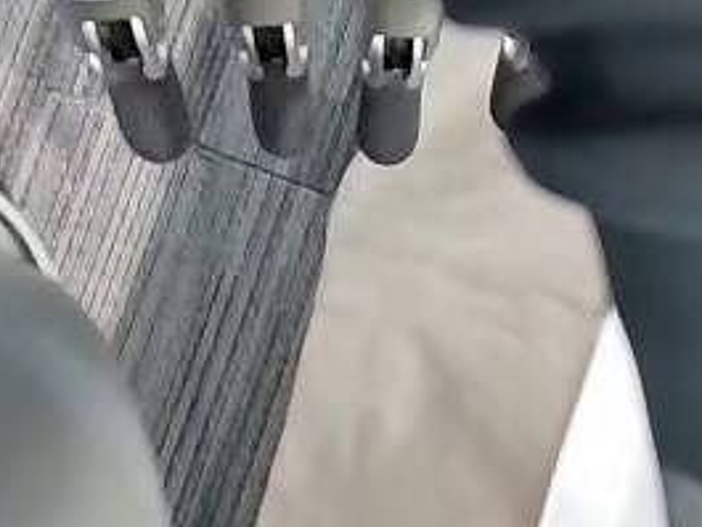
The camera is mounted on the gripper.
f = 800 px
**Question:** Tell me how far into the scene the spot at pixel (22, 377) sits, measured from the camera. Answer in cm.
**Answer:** 13.7 centimetres

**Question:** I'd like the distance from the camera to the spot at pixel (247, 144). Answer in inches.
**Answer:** 22.2 inches

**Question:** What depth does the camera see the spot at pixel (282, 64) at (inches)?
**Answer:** 6.8 inches

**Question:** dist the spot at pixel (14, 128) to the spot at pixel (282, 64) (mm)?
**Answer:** 392 millimetres

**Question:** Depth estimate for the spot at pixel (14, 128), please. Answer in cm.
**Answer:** 50.8 centimetres

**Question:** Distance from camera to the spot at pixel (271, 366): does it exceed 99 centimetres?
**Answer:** no

